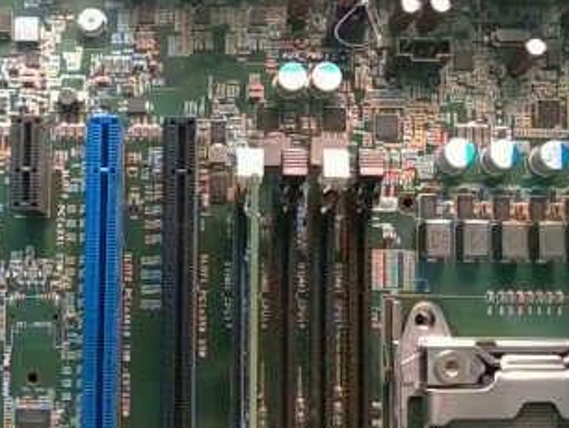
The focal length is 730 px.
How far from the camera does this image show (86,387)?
7.29 inches

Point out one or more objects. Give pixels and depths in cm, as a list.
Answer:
- ram (250,356): 19.3 cm

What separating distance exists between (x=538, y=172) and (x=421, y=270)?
4.3cm

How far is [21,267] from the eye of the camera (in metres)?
0.196

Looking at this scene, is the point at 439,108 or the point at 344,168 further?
the point at 439,108

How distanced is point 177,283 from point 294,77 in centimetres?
6.4

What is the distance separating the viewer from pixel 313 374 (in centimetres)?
19.7

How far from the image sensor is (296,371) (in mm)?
198

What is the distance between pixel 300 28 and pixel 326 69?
1.8cm

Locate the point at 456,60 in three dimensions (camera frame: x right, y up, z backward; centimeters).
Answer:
(4.8, 4.3, -21.7)

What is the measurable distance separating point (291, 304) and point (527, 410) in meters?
0.070

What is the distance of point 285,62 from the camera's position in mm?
212

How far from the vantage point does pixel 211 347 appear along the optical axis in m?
0.198

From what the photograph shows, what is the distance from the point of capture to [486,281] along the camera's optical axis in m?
0.209

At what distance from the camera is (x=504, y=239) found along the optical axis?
8.13 inches

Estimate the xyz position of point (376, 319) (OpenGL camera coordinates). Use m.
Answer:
(0.025, -0.029, -0.203)

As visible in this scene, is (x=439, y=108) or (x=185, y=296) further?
(x=439, y=108)
